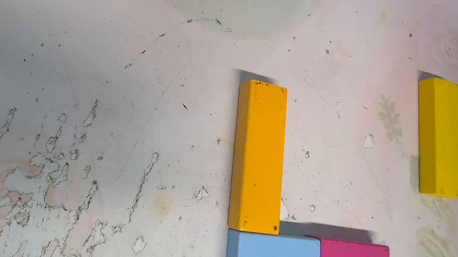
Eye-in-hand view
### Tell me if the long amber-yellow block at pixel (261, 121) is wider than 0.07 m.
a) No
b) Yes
a)

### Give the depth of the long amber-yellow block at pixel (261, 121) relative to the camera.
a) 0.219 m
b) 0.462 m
a)

